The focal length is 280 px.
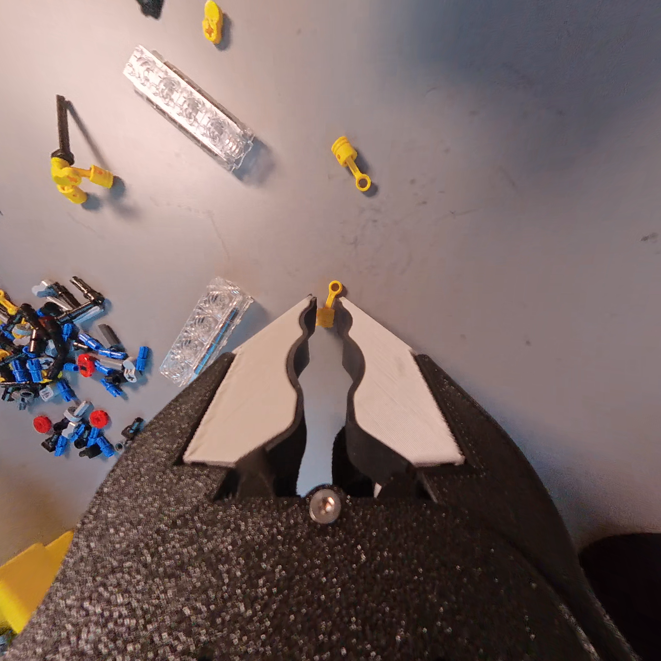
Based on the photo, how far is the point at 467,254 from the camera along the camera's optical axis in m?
0.142

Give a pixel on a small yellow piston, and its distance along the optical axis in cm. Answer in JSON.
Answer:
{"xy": [325, 316], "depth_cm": 15.8}

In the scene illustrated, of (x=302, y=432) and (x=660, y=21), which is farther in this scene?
(x=660, y=21)

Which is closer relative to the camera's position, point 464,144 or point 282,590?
point 282,590

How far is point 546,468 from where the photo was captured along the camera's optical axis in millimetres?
150

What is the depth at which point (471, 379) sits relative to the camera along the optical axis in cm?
15.1

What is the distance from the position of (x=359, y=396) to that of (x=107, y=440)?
0.216 m

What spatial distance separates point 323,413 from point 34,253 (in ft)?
0.726

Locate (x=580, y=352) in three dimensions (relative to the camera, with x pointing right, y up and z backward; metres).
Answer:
(0.126, -0.011, -0.140)

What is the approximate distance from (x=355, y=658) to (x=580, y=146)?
0.192 m

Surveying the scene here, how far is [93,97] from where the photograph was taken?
164mm

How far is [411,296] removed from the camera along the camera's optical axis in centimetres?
15.0

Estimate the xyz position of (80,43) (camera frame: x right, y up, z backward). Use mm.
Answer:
(-145, 167, -161)

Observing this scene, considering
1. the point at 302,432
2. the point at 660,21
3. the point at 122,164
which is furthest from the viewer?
the point at 122,164

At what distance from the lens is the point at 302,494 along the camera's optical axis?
0.179 m

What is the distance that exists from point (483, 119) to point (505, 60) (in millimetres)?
25

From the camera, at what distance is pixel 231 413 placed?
7.5cm

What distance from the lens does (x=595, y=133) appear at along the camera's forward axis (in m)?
0.126

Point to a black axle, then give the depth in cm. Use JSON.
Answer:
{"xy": [63, 131], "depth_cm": 15.8}
